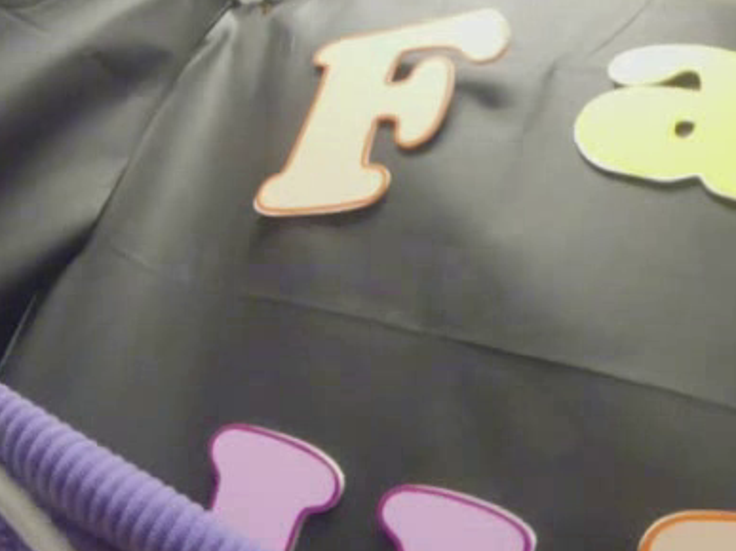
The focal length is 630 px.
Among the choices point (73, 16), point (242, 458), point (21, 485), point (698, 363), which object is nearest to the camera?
point (21, 485)

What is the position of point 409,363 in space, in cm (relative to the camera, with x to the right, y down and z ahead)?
(3.4, 8.0, 47.7)

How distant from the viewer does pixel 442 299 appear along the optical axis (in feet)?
1.64

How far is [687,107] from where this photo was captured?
53.2 centimetres

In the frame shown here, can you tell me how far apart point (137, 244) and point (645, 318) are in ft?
1.78

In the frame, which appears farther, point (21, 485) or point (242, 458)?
point (242, 458)

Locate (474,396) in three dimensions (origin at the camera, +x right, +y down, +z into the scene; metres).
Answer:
(0.081, 0.102, 0.443)

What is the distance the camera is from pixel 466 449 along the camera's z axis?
1.386 ft

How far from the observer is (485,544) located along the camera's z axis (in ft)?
1.23

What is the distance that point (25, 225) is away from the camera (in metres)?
0.62

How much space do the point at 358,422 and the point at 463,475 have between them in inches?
3.91

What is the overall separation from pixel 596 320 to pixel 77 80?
0.68 metres

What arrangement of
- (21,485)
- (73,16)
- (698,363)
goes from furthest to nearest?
(73,16) → (698,363) → (21,485)

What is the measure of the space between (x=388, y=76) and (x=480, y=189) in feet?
0.78

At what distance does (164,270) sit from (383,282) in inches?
10.33

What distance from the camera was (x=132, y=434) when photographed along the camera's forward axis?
1.762ft

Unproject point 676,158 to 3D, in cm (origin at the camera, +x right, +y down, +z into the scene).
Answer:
(28.4, -13.1, 50.3)

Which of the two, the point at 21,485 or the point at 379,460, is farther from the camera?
the point at 379,460

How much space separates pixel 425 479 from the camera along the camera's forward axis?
16.55 inches

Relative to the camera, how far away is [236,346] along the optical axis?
55.1cm

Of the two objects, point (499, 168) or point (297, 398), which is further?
point (499, 168)

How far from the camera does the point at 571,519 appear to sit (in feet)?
1.20

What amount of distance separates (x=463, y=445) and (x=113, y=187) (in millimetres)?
564
